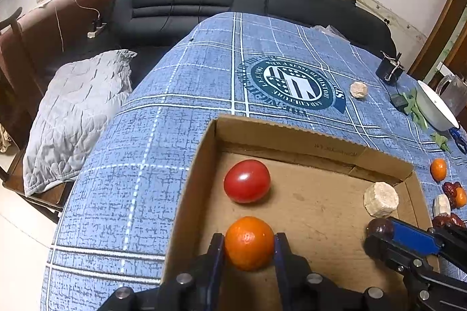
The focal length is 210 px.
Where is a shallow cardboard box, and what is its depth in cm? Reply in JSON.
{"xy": [320, 174], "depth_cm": 17.3}
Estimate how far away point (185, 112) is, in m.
0.18
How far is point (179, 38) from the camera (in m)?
0.85
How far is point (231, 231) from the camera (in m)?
0.11
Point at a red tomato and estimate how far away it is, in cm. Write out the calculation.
Pixel: (246, 183)
Opposite edges: (225, 192), (268, 171)
Size in pixels = sqrt((268 - 225)^2 + (192 - 171)^2) = 48 px
Physical size ≈ 3.1 cm
Distance from the camera = focal length * physical size / size in pixels = 210 * 3.1 / 48 = 13.6 cm
